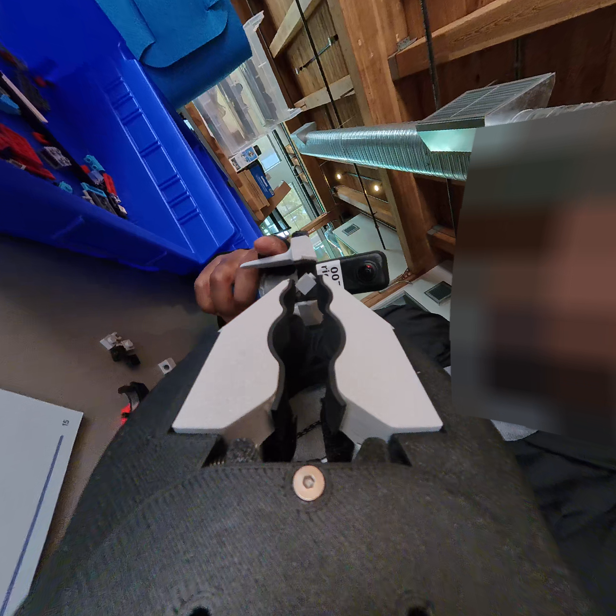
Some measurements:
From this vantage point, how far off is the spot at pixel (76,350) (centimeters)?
About 15.5cm from the camera.
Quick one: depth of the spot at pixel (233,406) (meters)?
The camera is 0.069m from the spot at pixel (233,406).
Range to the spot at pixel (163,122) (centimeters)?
It's about 29.9cm away.
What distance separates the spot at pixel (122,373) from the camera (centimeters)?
About 17.5cm.
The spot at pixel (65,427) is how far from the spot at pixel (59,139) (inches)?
Estimated: 11.5in.
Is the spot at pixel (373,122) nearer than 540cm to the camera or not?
Yes
